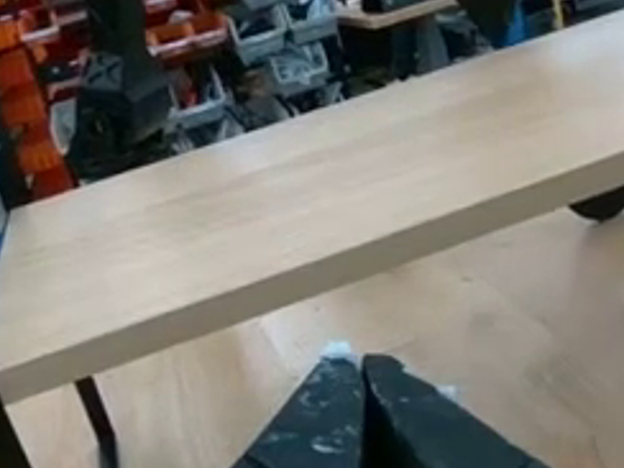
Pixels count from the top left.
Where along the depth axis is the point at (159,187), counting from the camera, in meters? Roughly 0.383 meters
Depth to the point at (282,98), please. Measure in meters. Roughly 2.442 meters
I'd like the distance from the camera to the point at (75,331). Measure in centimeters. Roughly 25.5 centimeters
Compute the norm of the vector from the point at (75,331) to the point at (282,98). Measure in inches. Roughly 87.8 inches
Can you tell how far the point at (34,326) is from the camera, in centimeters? Roughly 26.5 centimeters
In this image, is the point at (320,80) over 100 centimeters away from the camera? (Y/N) Y
